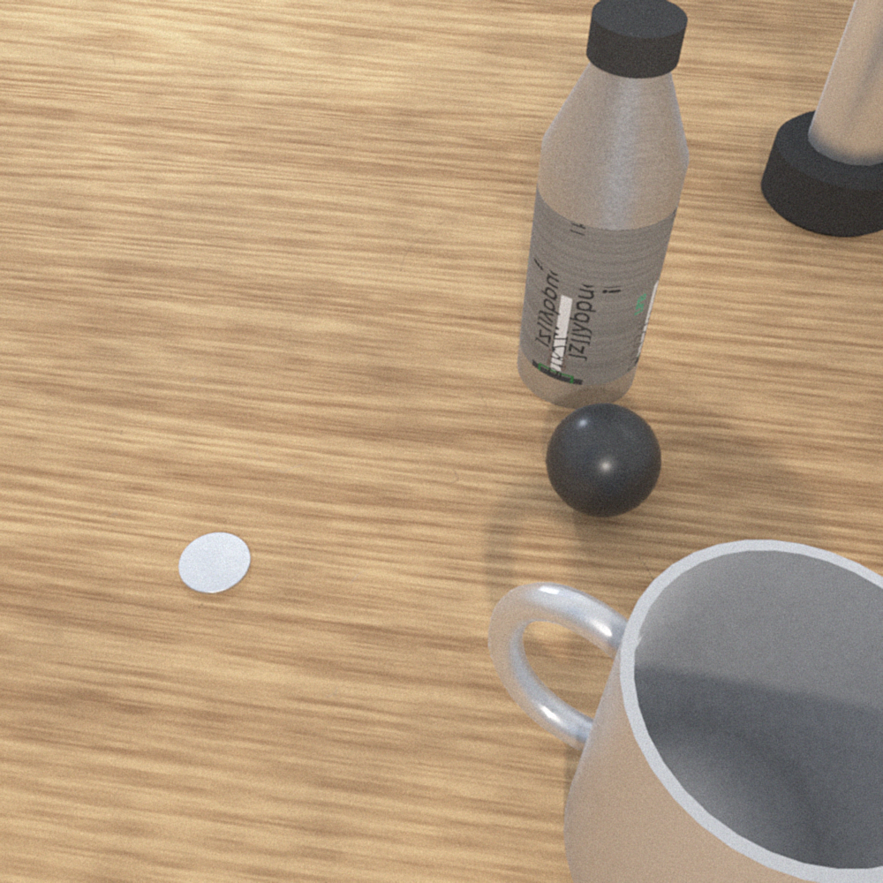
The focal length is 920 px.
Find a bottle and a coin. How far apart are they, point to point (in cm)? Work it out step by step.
Bottle: pixel (605, 208), depth ≈ 31.2 cm
Coin: pixel (215, 563), depth ≈ 33.3 cm
Difference across the image ≈ 18.6 cm
Depth difference = 33.3 − 31.2 = 2.1 cm
Total distance = √(difference across the image² + depth difference²) = √(18.6² + 2.1²) = 18.7 cm
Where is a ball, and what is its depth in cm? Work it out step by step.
Location: (603, 460)
Opposite edges: (546, 460), (660, 460)
Apparent size = 660 − 546 = 114 px
True size ≈ 4.1 cm
Distance = focal length × true size / apparent size = 920 × 4.1 / 114 = 33.1 cm
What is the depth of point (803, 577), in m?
0.226
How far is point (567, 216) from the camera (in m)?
0.322
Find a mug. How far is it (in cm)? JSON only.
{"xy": [722, 717], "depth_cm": 28.8}
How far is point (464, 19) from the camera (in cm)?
61.9
